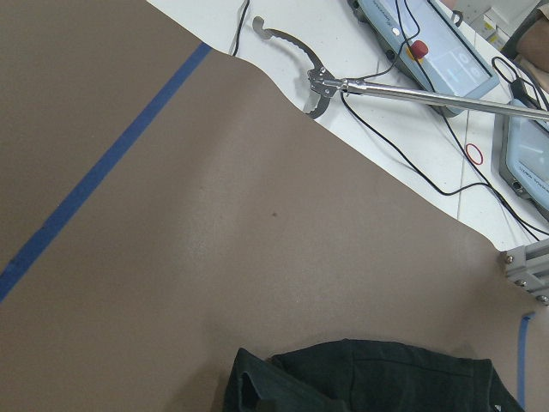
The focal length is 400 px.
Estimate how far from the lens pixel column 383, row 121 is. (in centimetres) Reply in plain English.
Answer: Relative to the camera, pixel column 383, row 121 sits at a depth of 61.2 cm.
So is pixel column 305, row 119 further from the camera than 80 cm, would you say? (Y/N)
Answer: N
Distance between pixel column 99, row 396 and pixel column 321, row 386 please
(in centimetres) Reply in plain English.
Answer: As the crow flies, pixel column 99, row 396 to pixel column 321, row 386 is 13.8 cm.
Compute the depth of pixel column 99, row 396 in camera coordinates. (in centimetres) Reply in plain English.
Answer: The estimated depth of pixel column 99, row 396 from the camera is 21.2 cm.
